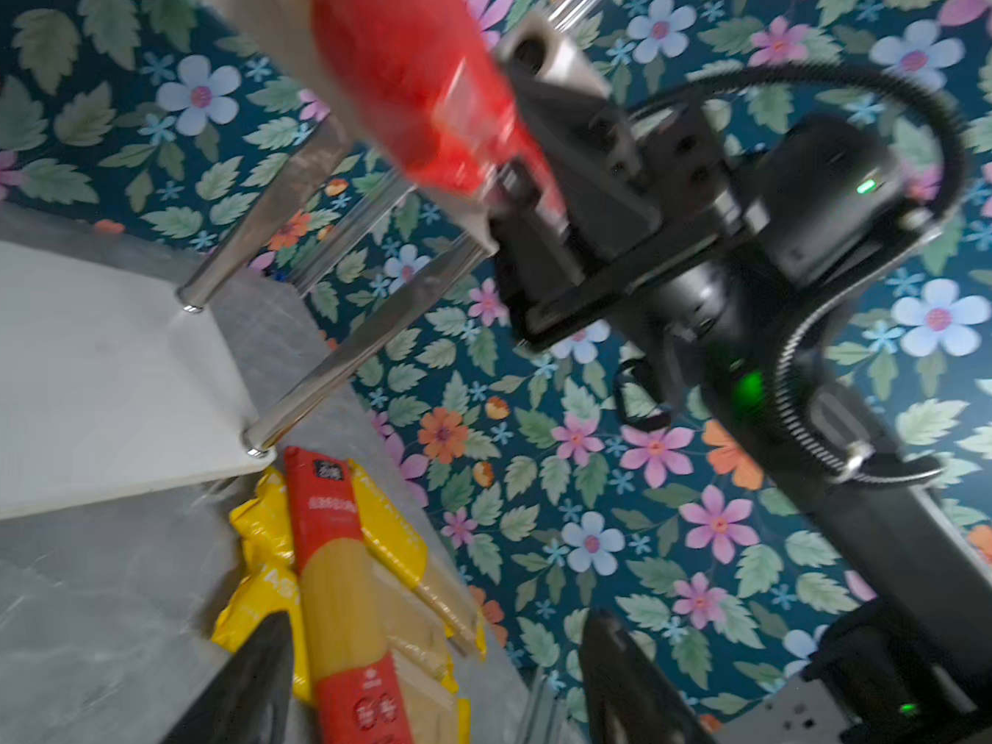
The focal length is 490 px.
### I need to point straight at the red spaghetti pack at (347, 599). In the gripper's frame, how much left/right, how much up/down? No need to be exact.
Left 8cm, down 31cm.

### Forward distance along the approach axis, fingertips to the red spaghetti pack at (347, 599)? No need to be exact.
26cm.

